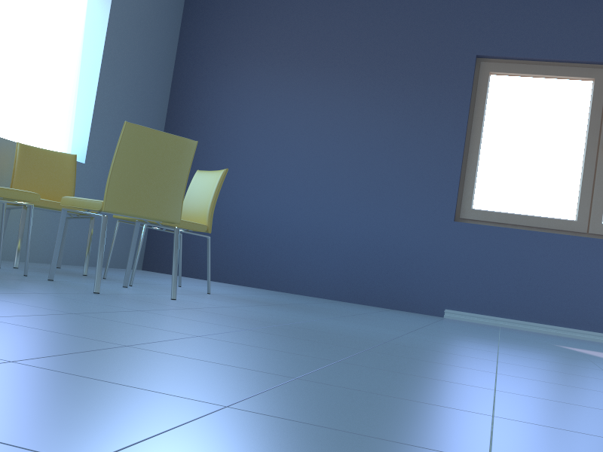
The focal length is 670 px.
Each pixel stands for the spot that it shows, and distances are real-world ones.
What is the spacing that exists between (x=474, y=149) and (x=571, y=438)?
4.03 metres

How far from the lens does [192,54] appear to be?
5668mm

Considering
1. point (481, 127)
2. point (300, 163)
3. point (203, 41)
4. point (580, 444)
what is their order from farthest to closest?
1. point (203, 41)
2. point (300, 163)
3. point (481, 127)
4. point (580, 444)

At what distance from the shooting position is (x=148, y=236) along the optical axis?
221 inches

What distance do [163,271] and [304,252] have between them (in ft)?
3.99

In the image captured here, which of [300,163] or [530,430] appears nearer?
[530,430]

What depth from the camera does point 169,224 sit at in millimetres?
3509

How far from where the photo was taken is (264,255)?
5303 mm

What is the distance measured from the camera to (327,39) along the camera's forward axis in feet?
17.5

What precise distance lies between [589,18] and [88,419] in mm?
4894

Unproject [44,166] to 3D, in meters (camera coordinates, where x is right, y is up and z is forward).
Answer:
(-1.50, 0.35, 3.99)

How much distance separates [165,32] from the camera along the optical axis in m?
5.51

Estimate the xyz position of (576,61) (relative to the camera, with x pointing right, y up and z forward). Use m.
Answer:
(2.00, 1.19, 4.78)

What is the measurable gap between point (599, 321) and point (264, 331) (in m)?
3.25

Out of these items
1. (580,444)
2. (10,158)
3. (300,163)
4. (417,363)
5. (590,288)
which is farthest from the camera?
(300,163)

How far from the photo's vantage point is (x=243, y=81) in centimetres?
551

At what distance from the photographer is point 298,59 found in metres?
5.39

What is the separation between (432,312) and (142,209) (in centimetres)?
272

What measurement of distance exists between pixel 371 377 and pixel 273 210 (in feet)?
12.7

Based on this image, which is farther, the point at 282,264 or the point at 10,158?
the point at 282,264

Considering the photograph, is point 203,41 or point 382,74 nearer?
point 382,74

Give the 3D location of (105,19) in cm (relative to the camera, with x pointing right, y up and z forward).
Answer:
(-138, 145, 479)

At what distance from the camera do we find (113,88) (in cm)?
493
